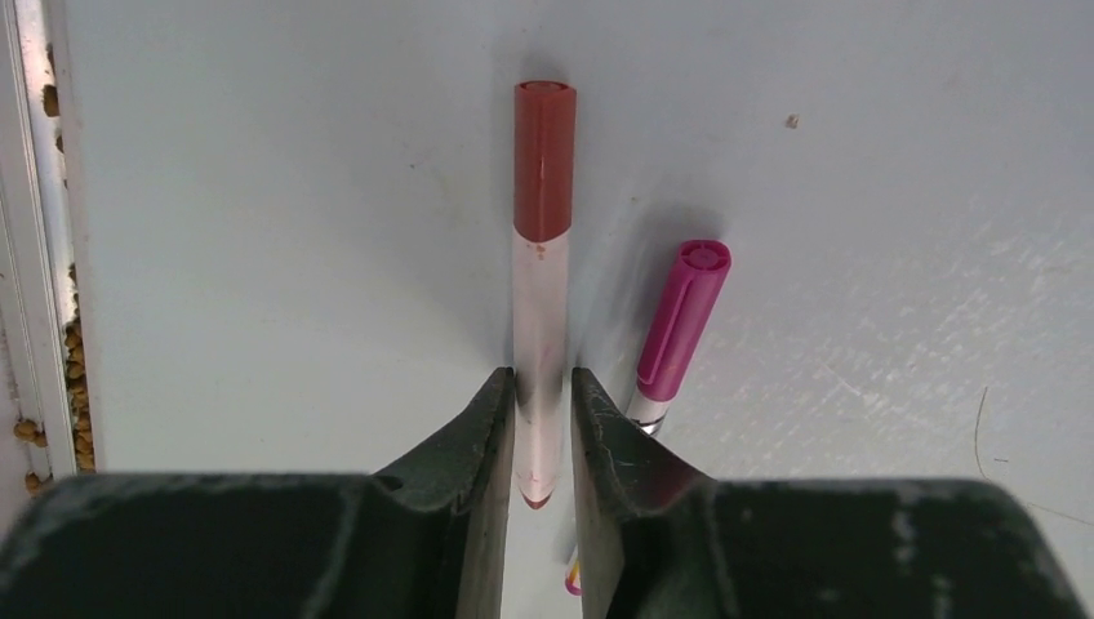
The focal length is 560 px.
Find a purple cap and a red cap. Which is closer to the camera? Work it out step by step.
Purple cap: at (701, 267), depth: about 12.0 cm
Red cap: at (545, 97), depth: about 10.0 cm
Compare the depths: 10.0 < 12.0
Answer: red cap
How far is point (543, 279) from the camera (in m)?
0.123
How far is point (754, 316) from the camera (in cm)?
13.6
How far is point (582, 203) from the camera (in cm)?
12.4
